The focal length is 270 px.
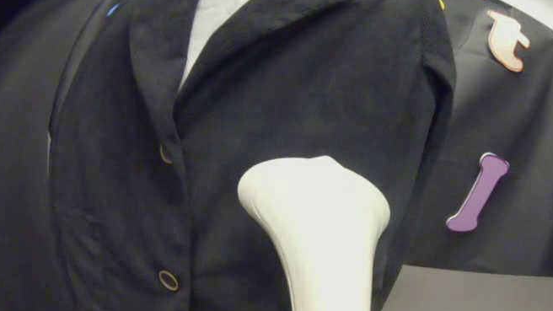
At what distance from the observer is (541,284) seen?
10.66 inches

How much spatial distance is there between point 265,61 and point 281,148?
88 millimetres

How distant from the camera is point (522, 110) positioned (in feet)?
1.94

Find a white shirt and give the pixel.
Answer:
(222, 7)

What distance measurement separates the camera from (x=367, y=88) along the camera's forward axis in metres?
0.21

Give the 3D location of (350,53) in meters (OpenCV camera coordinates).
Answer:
(0.057, -0.106, 0.216)

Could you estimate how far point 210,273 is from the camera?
20.7cm

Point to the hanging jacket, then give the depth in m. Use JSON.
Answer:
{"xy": [261, 129], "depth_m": 0.214}

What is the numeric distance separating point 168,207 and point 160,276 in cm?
7.5

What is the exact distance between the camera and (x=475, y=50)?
0.60 m

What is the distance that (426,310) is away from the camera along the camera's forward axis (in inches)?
9.74

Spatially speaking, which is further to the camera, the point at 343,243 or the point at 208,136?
the point at 208,136

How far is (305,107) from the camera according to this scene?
0.699 feet

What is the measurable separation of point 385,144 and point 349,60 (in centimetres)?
9.0

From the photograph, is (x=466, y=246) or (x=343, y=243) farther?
(x=466, y=246)

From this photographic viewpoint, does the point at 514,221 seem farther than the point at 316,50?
Yes

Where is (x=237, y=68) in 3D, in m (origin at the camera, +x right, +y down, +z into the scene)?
(-0.035, -0.084, 0.214)

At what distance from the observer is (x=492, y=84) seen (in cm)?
60.3

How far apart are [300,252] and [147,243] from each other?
167 mm
